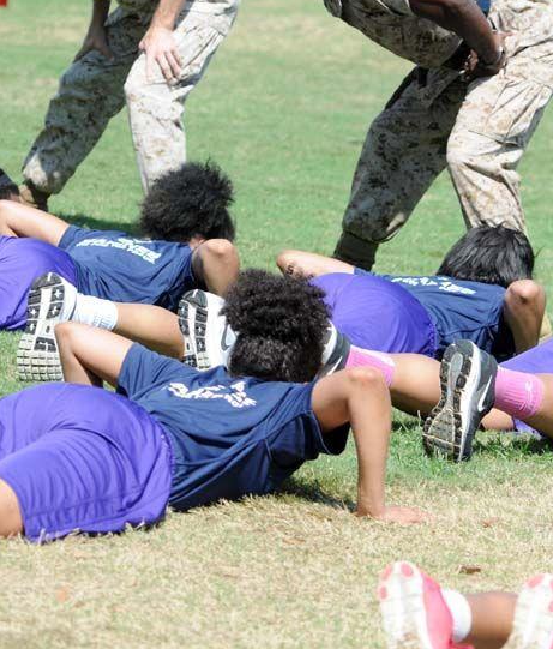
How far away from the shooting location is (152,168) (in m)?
15.8

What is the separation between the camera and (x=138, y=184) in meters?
20.5

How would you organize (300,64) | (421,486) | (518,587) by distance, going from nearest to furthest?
(518,587)
(421,486)
(300,64)

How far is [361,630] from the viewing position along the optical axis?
7.92 meters

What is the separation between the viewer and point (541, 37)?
14.3 metres

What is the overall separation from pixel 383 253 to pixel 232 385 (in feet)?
26.0

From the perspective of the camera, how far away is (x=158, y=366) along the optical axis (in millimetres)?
9873

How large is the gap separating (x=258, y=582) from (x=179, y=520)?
812 mm

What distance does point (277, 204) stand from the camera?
771 inches

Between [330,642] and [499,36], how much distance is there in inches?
268

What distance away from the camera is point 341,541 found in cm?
908

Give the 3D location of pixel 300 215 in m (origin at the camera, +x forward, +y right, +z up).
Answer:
(19.02, 0.14, 0.62)

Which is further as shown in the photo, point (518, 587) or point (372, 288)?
point (372, 288)

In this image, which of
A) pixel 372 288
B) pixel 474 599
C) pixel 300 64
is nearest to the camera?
pixel 474 599

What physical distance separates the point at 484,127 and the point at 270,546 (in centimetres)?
528

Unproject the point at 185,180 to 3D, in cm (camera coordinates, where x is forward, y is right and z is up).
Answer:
(1393, -38, 59)

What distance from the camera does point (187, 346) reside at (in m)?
11.6

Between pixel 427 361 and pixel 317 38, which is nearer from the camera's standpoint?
pixel 427 361

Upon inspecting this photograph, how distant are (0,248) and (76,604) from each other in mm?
5824

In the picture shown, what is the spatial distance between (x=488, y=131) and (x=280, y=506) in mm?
4665

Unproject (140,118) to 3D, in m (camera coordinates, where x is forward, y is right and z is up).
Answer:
(15.84, -0.64, 0.97)

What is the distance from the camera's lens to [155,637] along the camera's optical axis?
7658mm
